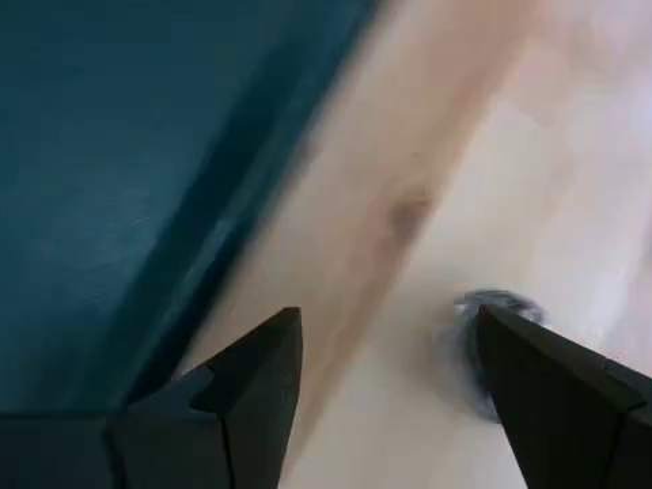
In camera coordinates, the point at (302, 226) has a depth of 13.8 centimeters.
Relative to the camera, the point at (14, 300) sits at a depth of 11.6 centimeters.
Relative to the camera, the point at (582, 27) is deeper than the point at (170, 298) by 5.3 centimeters.
